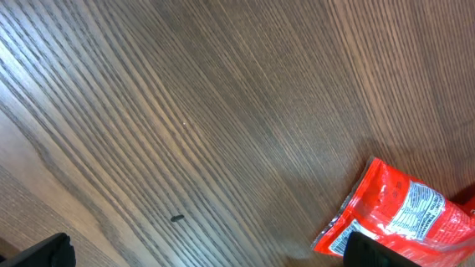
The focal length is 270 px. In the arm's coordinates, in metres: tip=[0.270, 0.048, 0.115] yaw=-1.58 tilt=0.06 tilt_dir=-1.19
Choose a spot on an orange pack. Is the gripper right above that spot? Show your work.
Orange pack: pixel (394, 209)
Going straight down, the gripper lands at: (200, 125)
Error right in the image ≈ 0.171 m
Error up in the image ≈ -0.075 m
Image right, in the arm's axes = (cos(yaw), sin(yaw)) = (cos(-1.58), sin(-1.58)) = (-0.009, -1.000)
Image up, in the arm's axes = (-sin(yaw), cos(yaw)) = (1.000, -0.009)
Move = error right * image right + error up * image up = 0.171 * (-0.009, -1.000) + (-0.075) * (1.000, -0.009) = (-0.077, -0.170) m
Target = tip + move = (0.270, 0.048) + (-0.077, -0.170) = (0.193, -0.122) m
Length of the move = sqrt((-0.077)^2 + (-0.170)^2) = 0.187 m
Lined up (within 0.02 m)? 0.187 >= 0.02, so no
